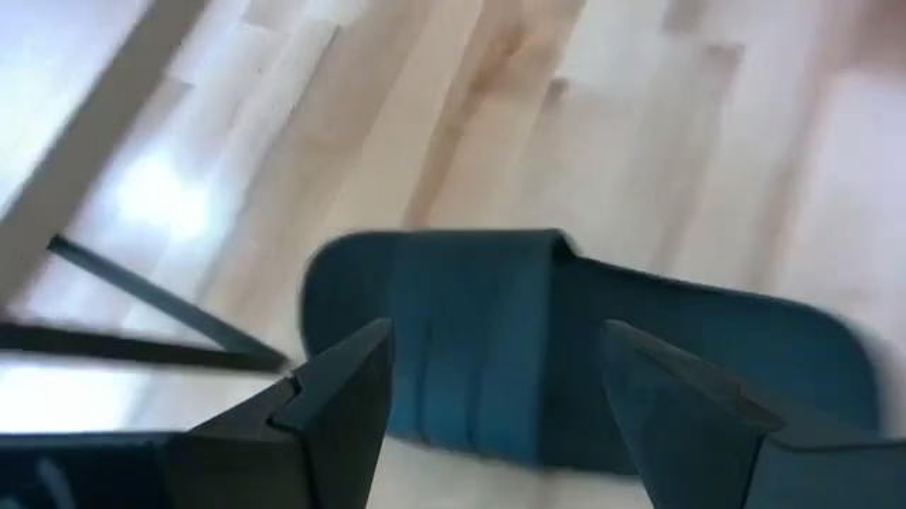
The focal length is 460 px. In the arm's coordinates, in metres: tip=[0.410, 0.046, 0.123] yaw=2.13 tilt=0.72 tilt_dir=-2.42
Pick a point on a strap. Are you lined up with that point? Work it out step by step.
Strap: at (474, 347)
Going straight down, the gripper lands at: (512, 378)
Error right in the picture ≈ -0.015 m
Error up in the picture ≈ 0.013 m
Picture right, in the arm's axes = (cos(yaw), sin(yaw)) = (cos(2.13), sin(2.13)) = (-0.531, 0.848)
Picture up, in the arm's axes = (-sin(yaw), cos(yaw)) = (-0.848, -0.531)
Move = error right × picture right + error up × picture up = -0.015 × (-0.531, 0.848) + 0.013 × (-0.848, -0.531) = (-0.003, -0.020) m
Target = tip + move = (0.410, 0.046) + (-0.003, -0.020) = (0.407, 0.026) m
Distance to move = √((-0.003)² + (-0.020)²) = 0.02022 m
Lined up (within 0.02 m)? 0.02022 ≥ 0.02, so no
